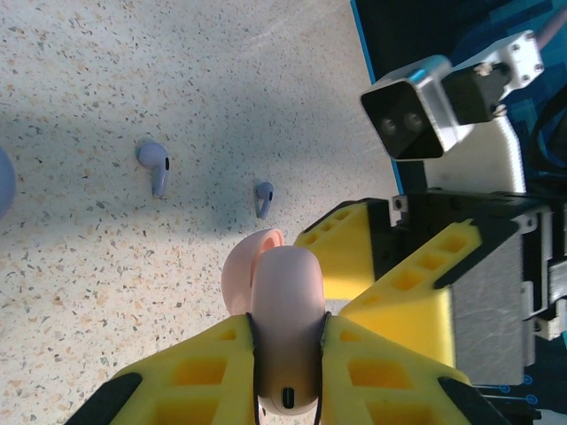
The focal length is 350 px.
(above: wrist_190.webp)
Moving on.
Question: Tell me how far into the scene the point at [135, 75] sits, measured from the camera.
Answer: 22.0 centimetres.

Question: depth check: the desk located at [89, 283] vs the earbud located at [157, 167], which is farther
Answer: The earbud.

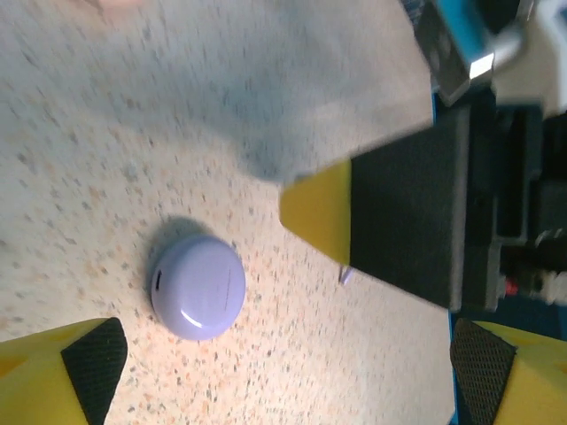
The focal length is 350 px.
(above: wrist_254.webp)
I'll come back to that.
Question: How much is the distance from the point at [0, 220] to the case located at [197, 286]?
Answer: 7.5 centimetres.

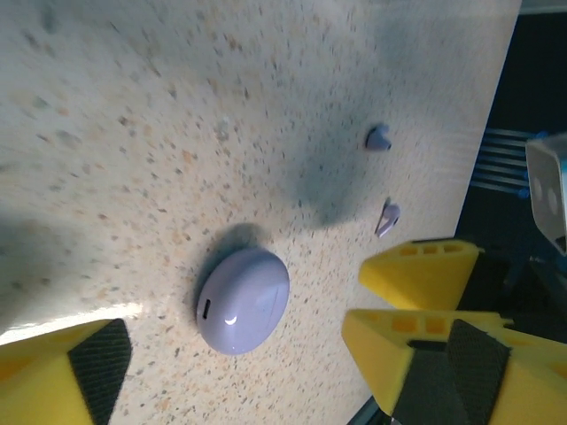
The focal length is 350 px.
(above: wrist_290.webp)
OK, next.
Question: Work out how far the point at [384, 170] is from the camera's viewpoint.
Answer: 28.5 centimetres.

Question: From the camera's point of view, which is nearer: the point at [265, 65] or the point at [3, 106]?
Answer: The point at [3, 106].

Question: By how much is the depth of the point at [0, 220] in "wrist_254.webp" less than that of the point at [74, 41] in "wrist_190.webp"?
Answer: 7.8 centimetres.

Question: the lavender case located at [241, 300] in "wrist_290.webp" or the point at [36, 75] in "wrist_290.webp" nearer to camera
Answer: The point at [36, 75] in "wrist_290.webp".

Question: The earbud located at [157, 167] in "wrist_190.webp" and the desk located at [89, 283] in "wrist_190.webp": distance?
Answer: 7.6 centimetres.

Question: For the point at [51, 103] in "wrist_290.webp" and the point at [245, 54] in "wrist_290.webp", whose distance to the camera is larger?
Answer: The point at [245, 54] in "wrist_290.webp".

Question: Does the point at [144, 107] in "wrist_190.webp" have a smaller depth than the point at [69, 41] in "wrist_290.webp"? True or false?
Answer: False.

